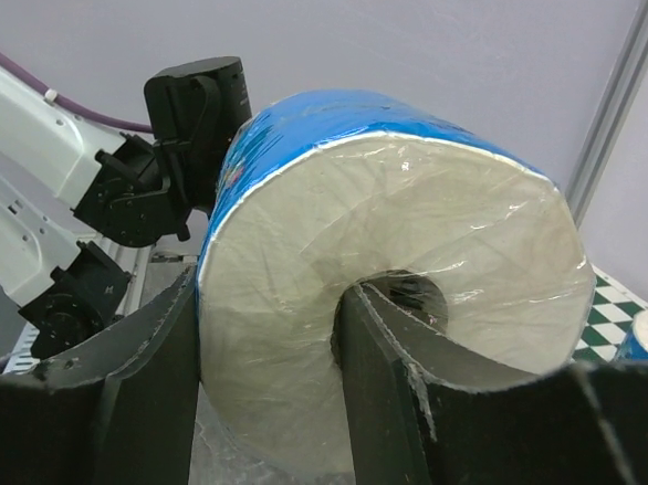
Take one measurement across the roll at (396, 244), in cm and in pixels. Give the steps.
Real span ≈ 9.4 cm
Edge pixels: (201, 343), (540, 172)
Apparent span = √((540 - 201)² + (343 - 172)²) = 380 px
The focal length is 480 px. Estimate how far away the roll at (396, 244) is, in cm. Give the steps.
Depth = focal length · real span / apparent span = 480 · 9.4 / 380 = 11.9 cm
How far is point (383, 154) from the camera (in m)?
0.11
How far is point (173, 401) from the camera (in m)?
0.10
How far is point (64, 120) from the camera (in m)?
0.35
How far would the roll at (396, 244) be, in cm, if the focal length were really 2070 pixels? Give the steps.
Depth = focal length · real span / apparent span = 2070 · 9.4 / 380 = 51.2 cm
